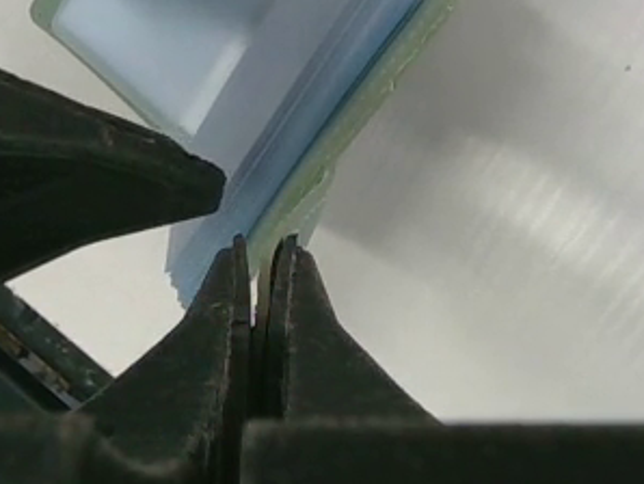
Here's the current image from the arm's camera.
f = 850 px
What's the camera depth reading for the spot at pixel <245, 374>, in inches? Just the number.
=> 3.6
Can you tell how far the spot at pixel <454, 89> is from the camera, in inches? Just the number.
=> 8.6
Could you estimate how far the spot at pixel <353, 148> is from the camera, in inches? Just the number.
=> 9.3
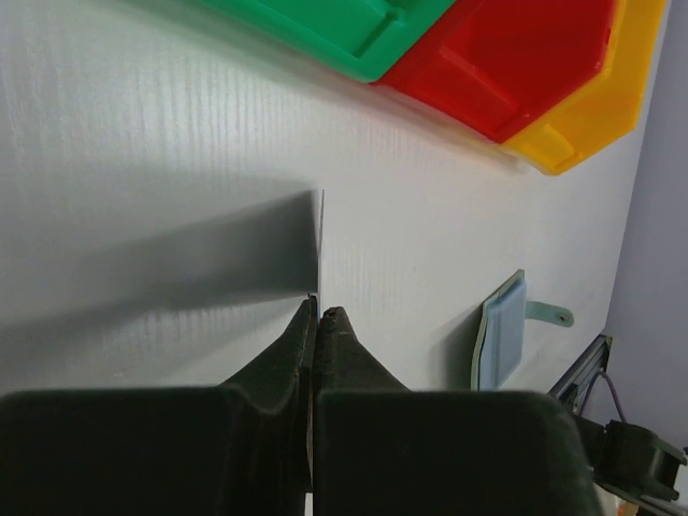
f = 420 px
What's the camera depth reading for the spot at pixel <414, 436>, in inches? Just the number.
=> 1.2
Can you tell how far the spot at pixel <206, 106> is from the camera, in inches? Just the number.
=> 5.9
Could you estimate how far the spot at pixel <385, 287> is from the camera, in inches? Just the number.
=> 10.0
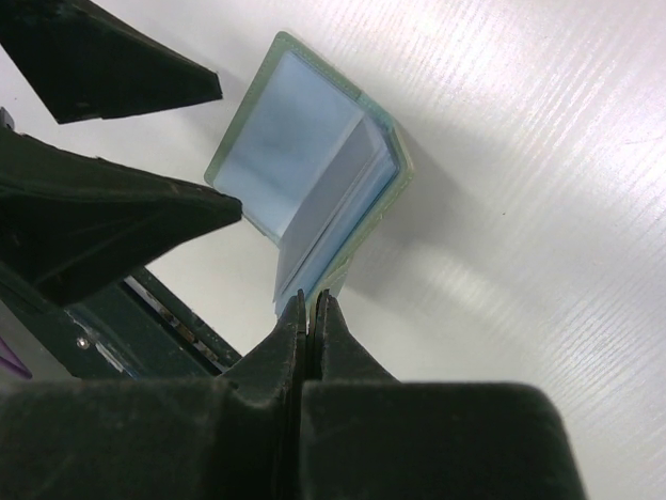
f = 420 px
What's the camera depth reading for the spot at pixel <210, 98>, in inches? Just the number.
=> 8.3
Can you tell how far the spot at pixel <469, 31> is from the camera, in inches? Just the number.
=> 7.6
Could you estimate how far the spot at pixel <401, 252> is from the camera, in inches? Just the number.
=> 9.0
